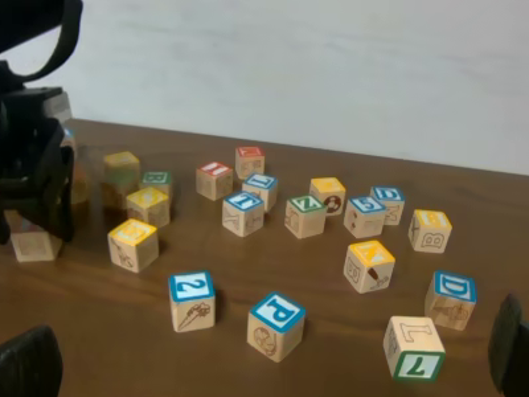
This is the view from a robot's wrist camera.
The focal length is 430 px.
| left or right from the jaws to the blue-faced cube at x=365, y=209 | Right. |
| fingertip-to-block at x=278, y=315 distance | 20 centimeters. |
| the blue-faced cube at x=365, y=209 camera range | 42 centimeters. |
